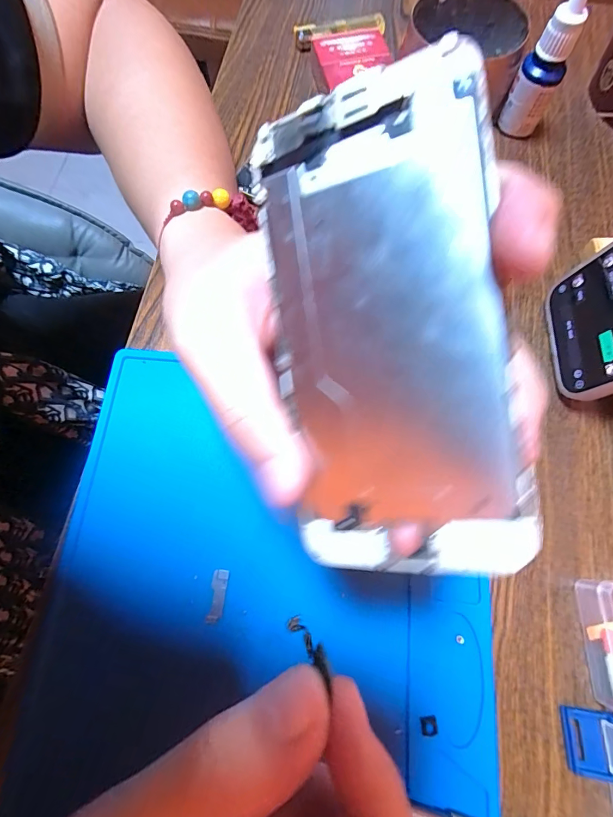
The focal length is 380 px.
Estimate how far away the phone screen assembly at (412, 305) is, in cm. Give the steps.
Edges: (365, 70), (426, 574)
True size ≈ 14.2 cm
Size in the image = √((426 - 365)² + (574 - 70)²) = 508 px
Depth = focal length · true size / size in the image = 380 · 14.2 / 508 = 10.6 cm
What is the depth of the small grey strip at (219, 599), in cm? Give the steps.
Edges: (222, 569), (212, 624)
True size ≈ 2.9 cm
Size in the image = √((222 - 212)² + (624 - 569)²) = 56 px
Depth = focal length · true size / size in the image = 380 · 2.9 / 56 = 19.7 cm
